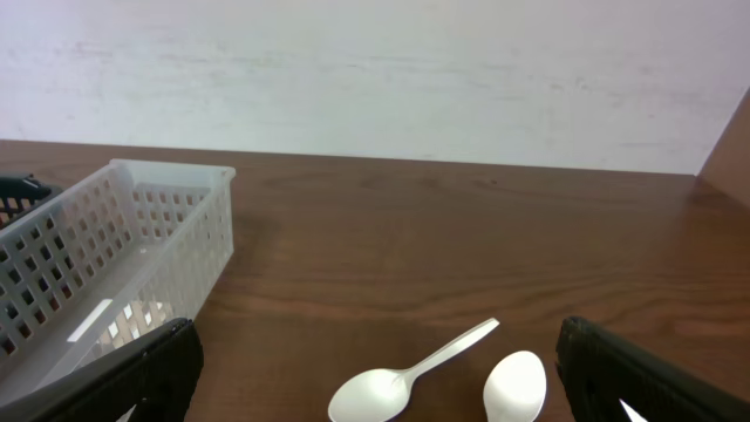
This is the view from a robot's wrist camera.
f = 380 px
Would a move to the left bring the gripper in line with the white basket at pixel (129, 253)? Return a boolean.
true
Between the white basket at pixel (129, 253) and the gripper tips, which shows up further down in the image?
the gripper tips
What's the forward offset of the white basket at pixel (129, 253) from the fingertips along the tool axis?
25.2 cm
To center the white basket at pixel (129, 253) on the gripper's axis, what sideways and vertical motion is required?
left: 24.5 cm; down: 12.7 cm
